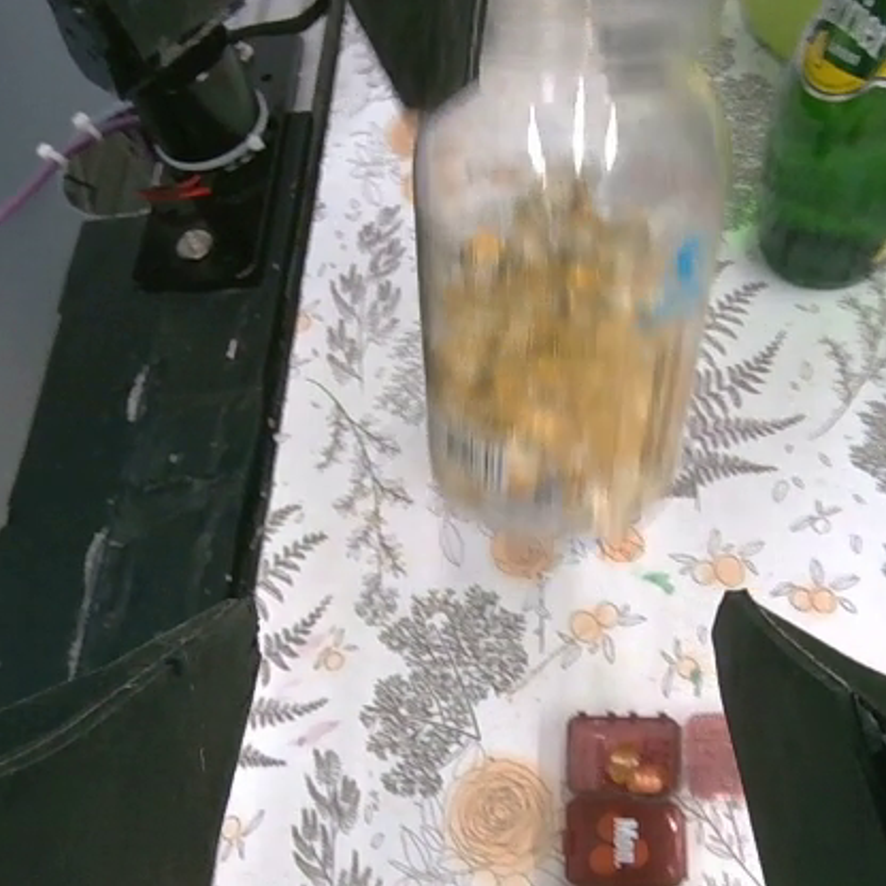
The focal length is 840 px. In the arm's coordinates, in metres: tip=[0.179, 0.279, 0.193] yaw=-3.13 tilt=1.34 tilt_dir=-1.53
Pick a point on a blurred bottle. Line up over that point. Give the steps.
Blurred bottle: at (563, 312)
Where the gripper would land: (555, 781)
Error right in the picture ≈ 0.016 m
Error up in the picture ≈ 0.034 m
Picture right, in the arm's axes = (cos(yaw), sin(yaw)) = (cos(-3.13), sin(-3.13)) = (-1.000, -0.012)
Picture up, in the arm's axes = (-sin(yaw), cos(yaw)) = (0.012, -1.000)
Move = error right × picture right + error up × picture up = 0.016 × (-1.000, -0.012) + 0.034 × (0.012, -1.000) = (-0.016, -0.034) m
Goal = tip + move = (0.179, 0.279) + (-0.016, -0.034) = (0.163, 0.245) m
Length of the move = √((-0.016)² + (-0.034)²) = 0.038 m
Lined up to begin with (within 0.02 m)? 0.038 ≥ 0.02, so no
